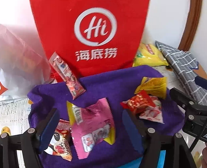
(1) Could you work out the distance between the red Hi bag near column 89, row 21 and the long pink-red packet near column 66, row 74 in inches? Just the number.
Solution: 4.5
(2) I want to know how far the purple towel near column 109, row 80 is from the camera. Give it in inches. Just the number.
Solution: 11.0
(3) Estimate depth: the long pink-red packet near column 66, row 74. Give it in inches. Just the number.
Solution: 7.9
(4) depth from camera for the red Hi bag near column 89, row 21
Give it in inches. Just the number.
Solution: 6.5
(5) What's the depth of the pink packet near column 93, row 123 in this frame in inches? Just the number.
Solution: 6.0
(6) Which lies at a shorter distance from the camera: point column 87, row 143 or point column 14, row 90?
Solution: point column 87, row 143
